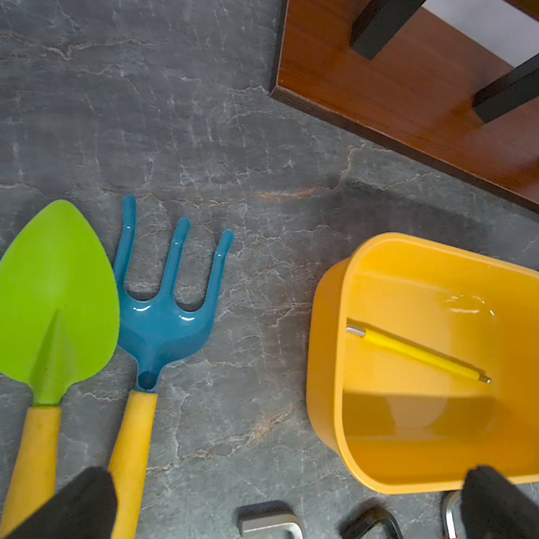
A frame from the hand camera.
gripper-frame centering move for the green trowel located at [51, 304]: 5.5 inches left and 0.9 inches down
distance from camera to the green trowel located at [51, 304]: 8.6 inches
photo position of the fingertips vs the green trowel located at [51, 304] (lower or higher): lower
